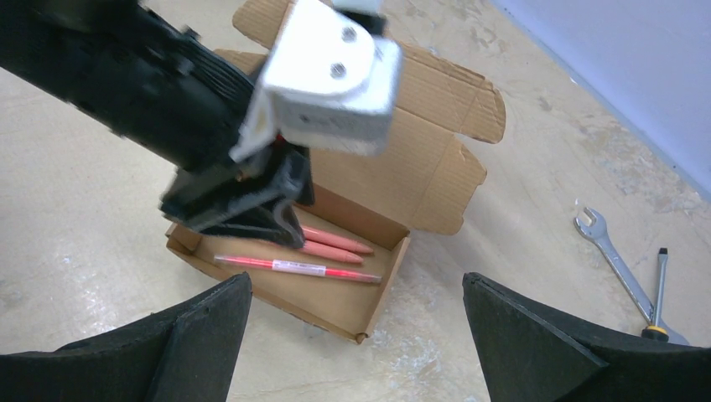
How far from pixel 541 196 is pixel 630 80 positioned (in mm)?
225

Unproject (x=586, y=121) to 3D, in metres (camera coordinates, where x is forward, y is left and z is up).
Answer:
(0.462, -0.288, 0.107)

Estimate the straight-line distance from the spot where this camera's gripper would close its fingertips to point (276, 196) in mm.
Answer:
62

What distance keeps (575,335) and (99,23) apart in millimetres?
169

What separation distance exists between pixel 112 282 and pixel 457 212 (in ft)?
1.000

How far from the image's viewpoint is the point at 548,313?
0.312ft

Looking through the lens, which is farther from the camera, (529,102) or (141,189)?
(529,102)

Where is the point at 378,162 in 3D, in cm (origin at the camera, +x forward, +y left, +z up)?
(31.4, -1.4, 3.7)

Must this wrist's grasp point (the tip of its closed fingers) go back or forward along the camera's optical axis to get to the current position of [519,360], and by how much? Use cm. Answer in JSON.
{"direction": "back", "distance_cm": 5.0}

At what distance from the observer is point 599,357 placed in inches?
2.52

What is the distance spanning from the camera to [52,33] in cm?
12.7

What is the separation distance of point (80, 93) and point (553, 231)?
412mm

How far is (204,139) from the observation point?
0.553 feet

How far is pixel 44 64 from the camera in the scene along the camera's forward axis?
136 millimetres

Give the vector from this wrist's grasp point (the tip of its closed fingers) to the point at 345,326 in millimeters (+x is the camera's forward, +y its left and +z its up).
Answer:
(182, 12, -74)

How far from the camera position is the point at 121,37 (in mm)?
137

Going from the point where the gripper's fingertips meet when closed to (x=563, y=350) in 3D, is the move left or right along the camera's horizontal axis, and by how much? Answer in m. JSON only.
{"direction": "right", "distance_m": 0.044}

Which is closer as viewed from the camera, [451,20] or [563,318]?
[563,318]

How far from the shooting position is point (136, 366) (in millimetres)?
71

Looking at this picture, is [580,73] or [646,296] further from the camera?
[580,73]

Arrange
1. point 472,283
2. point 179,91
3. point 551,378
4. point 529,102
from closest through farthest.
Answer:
1. point 551,378
2. point 472,283
3. point 179,91
4. point 529,102

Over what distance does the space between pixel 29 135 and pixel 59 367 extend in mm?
438

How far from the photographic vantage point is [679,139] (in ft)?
1.505

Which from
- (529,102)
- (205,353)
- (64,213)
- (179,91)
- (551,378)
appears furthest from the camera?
(529,102)

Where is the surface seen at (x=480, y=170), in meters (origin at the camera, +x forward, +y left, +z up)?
(0.279, -0.091, 0.027)

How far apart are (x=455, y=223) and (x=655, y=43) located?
1.239ft

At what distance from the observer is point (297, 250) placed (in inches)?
13.75
